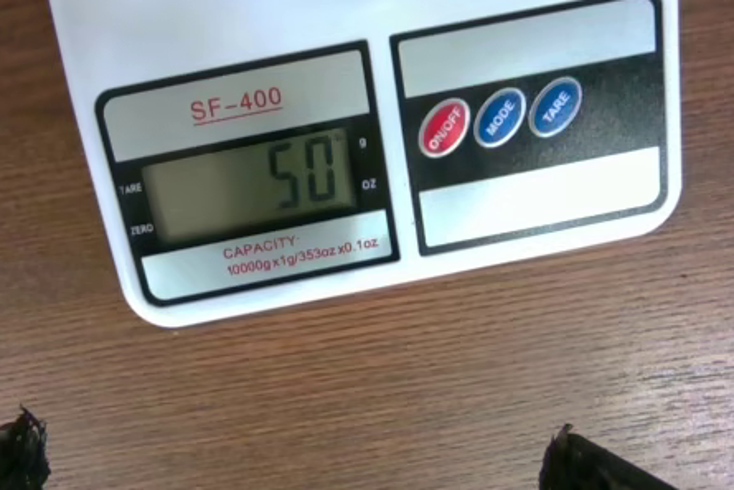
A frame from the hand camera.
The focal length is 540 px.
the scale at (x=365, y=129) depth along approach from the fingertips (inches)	2.6
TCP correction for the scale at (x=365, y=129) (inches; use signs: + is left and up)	[-0.6, +1.7]
